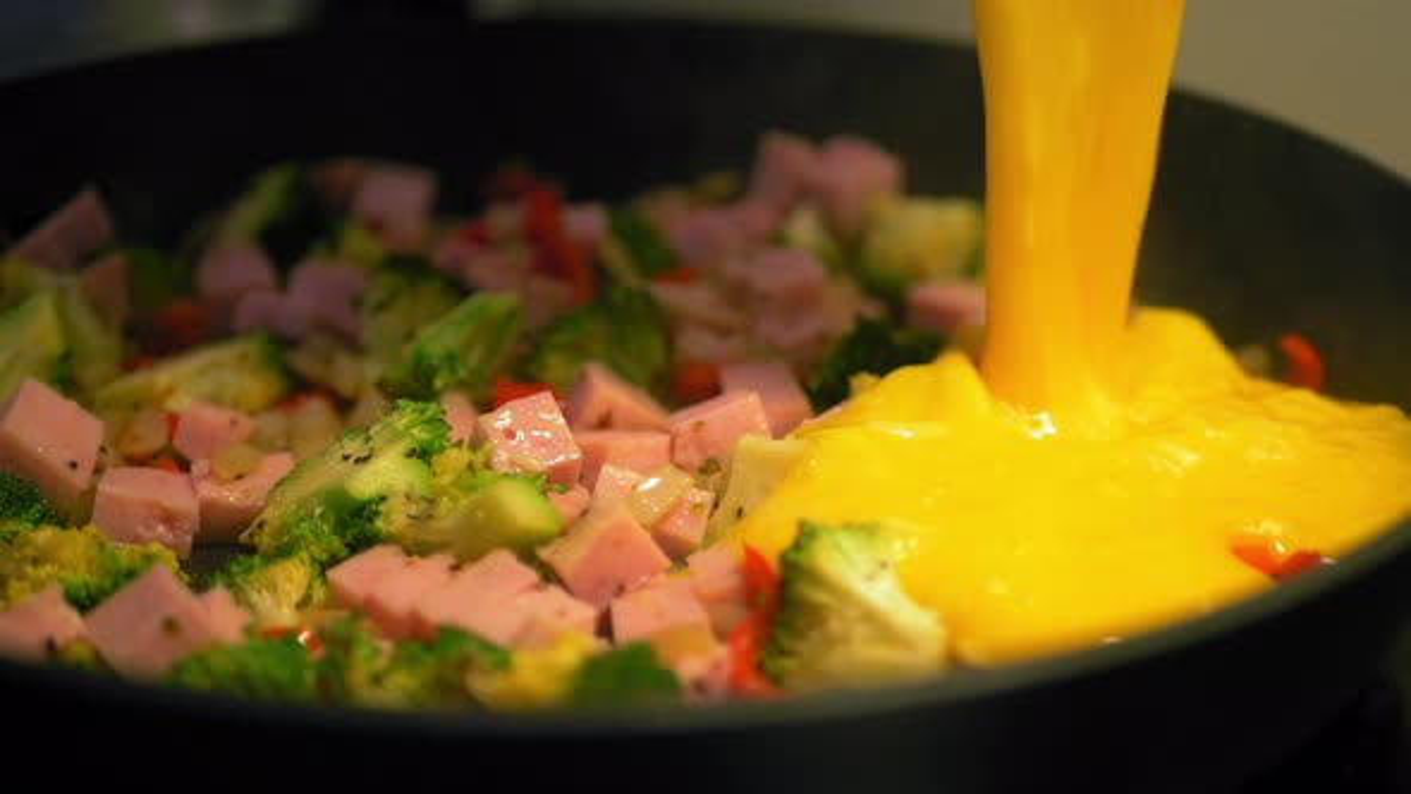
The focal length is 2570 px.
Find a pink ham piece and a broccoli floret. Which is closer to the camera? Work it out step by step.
Pink ham piece: at (151, 625), depth ≈ 34.4 cm
Broccoli floret: at (350, 486), depth ≈ 38.4 cm
Compare the depths: 34.4 < 38.4
Closer: pink ham piece
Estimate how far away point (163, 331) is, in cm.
46.0
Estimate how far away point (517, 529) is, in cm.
37.5
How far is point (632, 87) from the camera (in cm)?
50.6
